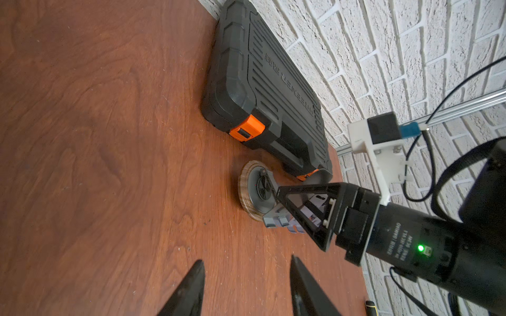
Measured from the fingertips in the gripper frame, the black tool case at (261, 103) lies 1.9cm to the right, 4.0cm up and 22.8cm forward.
